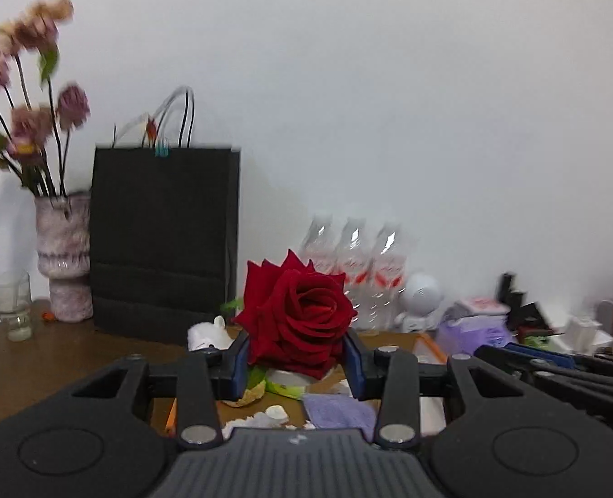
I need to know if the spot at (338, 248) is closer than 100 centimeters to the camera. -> yes
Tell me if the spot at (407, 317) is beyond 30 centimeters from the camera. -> yes
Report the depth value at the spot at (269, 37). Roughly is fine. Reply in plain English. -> Somewhere near 53 centimeters.
